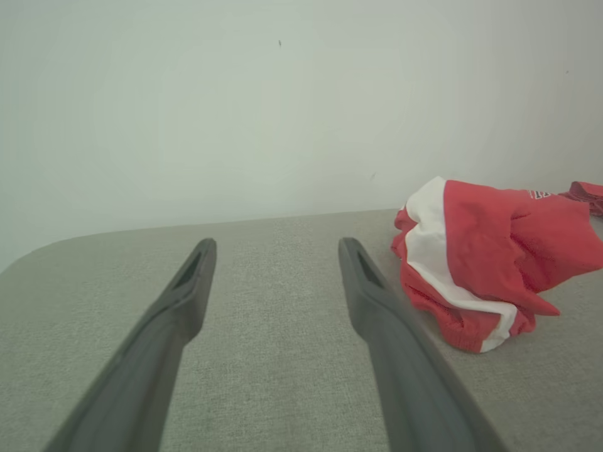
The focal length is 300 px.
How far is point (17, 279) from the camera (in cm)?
36.7
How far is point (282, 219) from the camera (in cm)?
45.2
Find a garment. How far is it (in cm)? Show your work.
Location: (499, 251)
Opposite edges: (404, 291), (589, 204)
Size in the image = √((589 − 404)² + (291 − 204)²) = 204 px
True size ≈ 15.9 cm
Distance from the camera = focal length × true size / size in the image = 300 × 15.9 / 204 = 23.4 cm
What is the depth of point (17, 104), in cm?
49.1
